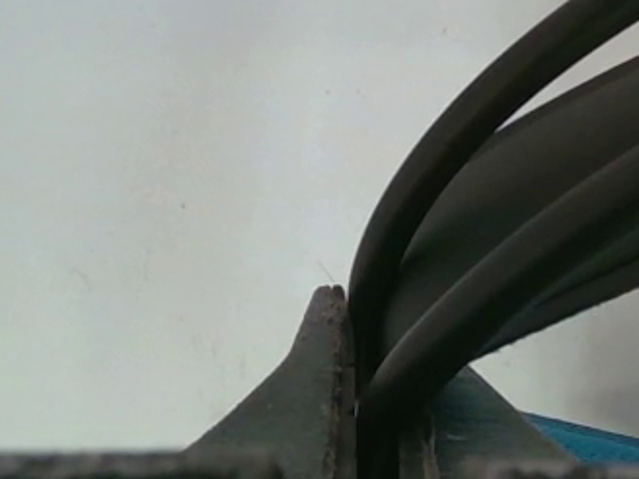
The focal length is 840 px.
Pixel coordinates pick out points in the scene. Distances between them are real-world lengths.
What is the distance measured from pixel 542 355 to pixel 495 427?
1.387 feet

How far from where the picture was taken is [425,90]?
527 mm

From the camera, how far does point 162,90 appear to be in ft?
1.802

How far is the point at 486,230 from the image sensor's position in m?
0.102

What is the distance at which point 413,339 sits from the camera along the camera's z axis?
0.090 m

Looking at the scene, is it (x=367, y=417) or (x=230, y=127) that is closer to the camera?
(x=367, y=417)

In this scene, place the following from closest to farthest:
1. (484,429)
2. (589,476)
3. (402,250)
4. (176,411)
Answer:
(589,476)
(484,429)
(402,250)
(176,411)

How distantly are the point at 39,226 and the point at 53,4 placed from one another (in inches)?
5.95

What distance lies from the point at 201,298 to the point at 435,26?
228mm

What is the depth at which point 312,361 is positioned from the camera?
10.7cm

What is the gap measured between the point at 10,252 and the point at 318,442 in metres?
0.499

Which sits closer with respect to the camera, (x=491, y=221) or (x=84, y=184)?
(x=491, y=221)

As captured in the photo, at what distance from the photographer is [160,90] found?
0.549 m

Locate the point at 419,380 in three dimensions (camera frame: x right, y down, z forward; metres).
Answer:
(0.011, 0.015, 0.090)

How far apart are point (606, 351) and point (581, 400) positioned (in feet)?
0.106

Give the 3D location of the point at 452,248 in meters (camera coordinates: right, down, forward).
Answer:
(0.017, 0.001, 0.104)

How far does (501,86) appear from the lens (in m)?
0.098

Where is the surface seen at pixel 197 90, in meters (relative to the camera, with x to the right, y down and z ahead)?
(-0.077, -0.097, 0.546)

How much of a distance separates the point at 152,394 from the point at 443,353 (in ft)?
1.468

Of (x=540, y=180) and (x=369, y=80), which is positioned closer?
(x=540, y=180)

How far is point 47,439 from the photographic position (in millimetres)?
517

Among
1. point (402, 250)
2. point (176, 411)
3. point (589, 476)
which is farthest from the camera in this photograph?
point (176, 411)

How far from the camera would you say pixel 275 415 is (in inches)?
3.55
